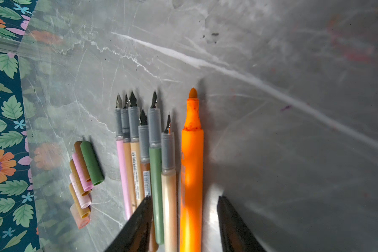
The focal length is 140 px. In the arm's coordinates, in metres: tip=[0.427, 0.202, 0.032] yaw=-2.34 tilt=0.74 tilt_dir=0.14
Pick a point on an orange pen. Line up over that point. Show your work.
Orange pen: pixel (192, 167)
Spot straight below the gripper: (184, 201)
Error right in the image: about 0.006 m
Error up in the image: about 0.023 m
Image right, in the arm's axes = (cos(yaw), sin(yaw)) = (cos(-2.34), sin(-2.34)) = (-0.696, -0.718)
Image up, in the arm's axes = (-sin(yaw), cos(yaw)) = (0.718, -0.696)
Move = error right * image right + error up * image up = 0.006 * (-0.696, -0.718) + 0.023 * (0.718, -0.696) = (0.012, -0.020) m
Goal = tip + move = (0.427, 0.202) + (0.012, -0.020) = (0.439, 0.182) m
Distance to move = sqrt(0.012^2 + (-0.020)^2) = 0.023 m
Already lined up (within 0.02 m)? 0.023 >= 0.02, so no
